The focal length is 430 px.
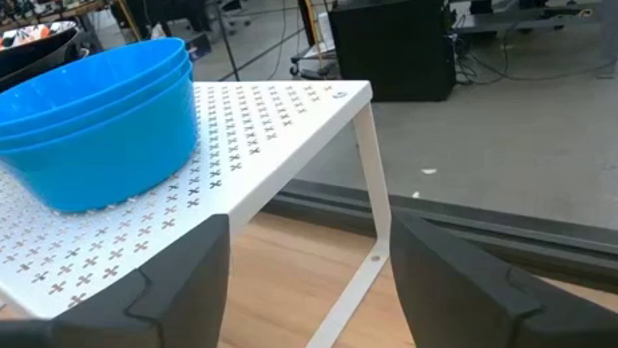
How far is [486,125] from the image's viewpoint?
2290 millimetres

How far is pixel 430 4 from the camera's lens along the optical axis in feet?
7.63

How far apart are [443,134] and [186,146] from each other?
87.53 inches

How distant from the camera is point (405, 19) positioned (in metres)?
2.40

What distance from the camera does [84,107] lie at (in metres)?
0.18

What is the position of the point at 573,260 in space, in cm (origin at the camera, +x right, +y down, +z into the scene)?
(17.0, 5.6, 29.7)

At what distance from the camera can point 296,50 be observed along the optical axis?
4062mm

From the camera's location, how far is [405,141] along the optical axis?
2.34 metres

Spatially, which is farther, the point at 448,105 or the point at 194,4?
the point at 194,4

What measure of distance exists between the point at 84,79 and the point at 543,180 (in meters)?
1.90

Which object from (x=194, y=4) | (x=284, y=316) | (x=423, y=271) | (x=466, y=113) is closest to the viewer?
(x=423, y=271)

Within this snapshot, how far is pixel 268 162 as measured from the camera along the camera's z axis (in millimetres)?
223

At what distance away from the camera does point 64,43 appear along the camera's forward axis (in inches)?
11.55

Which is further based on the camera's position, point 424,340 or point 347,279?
point 347,279

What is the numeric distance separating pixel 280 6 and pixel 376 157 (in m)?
6.11

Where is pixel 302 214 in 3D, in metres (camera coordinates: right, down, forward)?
(-0.007, 0.041, 0.441)

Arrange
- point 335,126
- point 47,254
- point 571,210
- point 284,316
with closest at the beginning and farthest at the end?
point 47,254, point 335,126, point 284,316, point 571,210

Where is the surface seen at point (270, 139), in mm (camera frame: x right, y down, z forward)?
(-22, -19, 245)

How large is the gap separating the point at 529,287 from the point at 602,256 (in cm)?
27.4

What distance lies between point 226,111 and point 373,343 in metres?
0.18

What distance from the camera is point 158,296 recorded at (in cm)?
6.3

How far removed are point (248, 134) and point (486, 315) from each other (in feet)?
0.67

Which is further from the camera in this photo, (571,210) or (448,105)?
(448,105)
